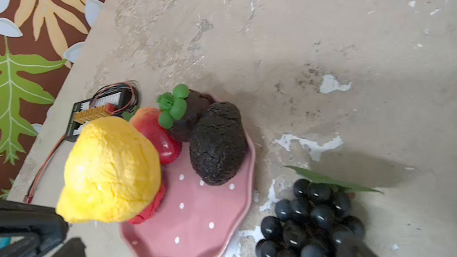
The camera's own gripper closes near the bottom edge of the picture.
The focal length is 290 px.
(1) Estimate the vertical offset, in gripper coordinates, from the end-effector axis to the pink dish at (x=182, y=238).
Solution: 0.192 m down
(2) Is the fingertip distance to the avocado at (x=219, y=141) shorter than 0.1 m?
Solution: No
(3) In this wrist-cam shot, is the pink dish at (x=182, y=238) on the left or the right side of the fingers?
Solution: Left
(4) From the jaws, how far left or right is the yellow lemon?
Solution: 0.049 m to the left
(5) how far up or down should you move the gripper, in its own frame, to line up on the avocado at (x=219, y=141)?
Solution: 0.079 m down
